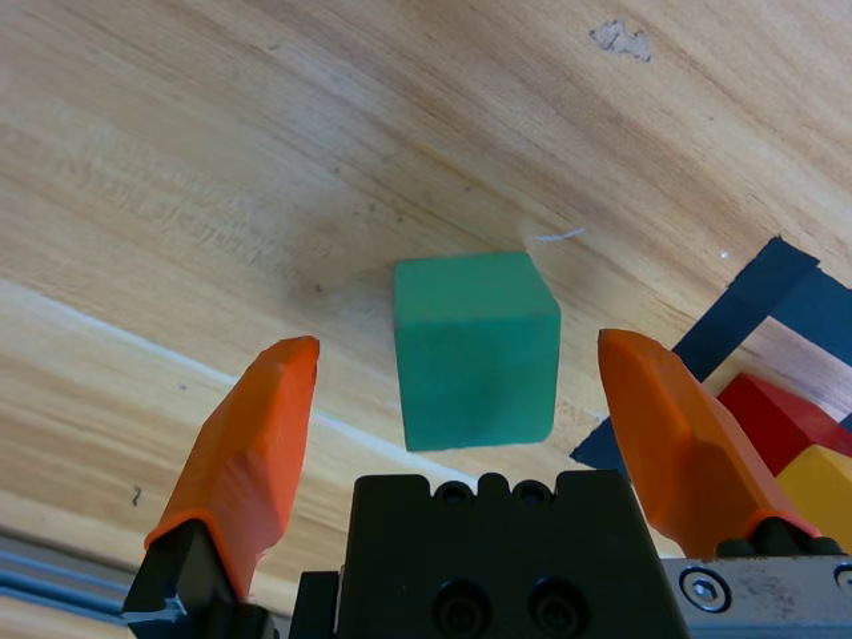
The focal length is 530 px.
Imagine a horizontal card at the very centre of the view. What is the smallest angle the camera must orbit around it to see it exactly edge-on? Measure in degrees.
approx. 61°

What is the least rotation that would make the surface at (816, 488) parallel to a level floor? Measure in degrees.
approx. 89°

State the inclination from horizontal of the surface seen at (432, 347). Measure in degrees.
approx. 2°

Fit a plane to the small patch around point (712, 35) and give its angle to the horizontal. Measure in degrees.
approx. 0°

